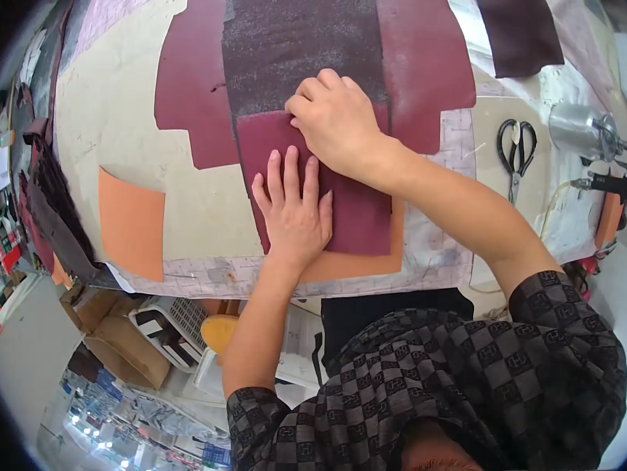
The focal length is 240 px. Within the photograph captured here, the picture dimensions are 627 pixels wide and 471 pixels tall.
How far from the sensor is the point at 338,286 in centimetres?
45.2

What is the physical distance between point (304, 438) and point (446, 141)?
0.452 metres

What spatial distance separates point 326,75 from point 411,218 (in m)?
0.266

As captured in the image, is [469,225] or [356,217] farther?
[356,217]

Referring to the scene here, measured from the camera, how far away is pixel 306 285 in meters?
0.457

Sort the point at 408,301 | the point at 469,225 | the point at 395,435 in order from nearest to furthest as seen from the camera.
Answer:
the point at 395,435
the point at 469,225
the point at 408,301

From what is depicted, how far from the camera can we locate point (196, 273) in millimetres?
464

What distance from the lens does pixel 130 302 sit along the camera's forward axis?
1.339 meters

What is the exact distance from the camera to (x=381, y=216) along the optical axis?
36.4cm

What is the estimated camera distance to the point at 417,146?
321 mm

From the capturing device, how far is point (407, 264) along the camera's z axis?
0.425m

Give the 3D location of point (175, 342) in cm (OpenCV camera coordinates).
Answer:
(-99.0, 74.7, 137.3)

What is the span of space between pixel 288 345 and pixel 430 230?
3.407ft

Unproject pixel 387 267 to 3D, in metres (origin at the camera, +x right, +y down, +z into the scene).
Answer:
(0.136, 0.058, 0.425)

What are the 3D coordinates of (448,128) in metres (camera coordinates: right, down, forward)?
(0.207, -0.168, 0.305)

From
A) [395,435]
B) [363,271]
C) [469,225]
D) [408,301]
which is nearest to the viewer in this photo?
[395,435]

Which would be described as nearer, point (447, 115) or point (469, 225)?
point (469, 225)

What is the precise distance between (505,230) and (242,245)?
1.314 ft

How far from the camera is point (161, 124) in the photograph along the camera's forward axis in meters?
0.318

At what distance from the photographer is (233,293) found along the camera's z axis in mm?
473

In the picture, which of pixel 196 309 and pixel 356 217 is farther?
pixel 196 309

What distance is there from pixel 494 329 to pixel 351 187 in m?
0.280

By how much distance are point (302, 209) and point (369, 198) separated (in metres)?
0.104
